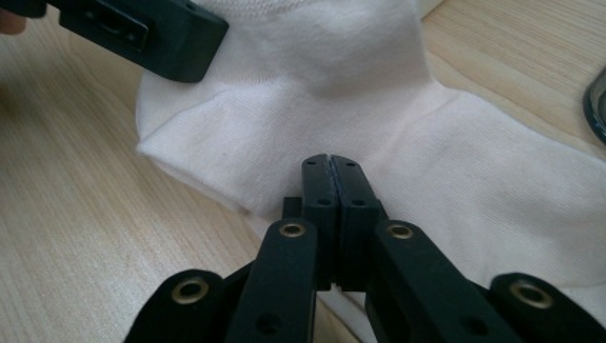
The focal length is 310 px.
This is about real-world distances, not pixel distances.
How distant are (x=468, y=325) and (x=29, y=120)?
181 mm

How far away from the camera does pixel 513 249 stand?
88 millimetres

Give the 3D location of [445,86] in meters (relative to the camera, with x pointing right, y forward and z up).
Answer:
(0.063, 0.135, 0.038)

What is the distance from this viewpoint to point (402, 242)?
0.064 m

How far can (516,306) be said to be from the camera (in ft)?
0.173

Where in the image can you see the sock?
[343, 79]

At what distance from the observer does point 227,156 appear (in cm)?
8.8

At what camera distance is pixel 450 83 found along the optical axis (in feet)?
0.450

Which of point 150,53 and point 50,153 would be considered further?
point 50,153

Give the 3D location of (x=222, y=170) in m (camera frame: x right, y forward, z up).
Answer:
(-0.022, 0.087, 0.000)

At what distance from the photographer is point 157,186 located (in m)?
0.120

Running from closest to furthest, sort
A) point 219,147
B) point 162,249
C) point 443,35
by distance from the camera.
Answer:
1. point 219,147
2. point 162,249
3. point 443,35

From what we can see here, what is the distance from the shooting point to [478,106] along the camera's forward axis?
0.105 metres

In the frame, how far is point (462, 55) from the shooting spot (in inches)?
5.73

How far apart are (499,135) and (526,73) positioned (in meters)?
0.062

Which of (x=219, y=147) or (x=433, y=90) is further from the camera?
(x=433, y=90)

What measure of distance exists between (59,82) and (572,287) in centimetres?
21.8

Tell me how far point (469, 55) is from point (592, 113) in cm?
5.4
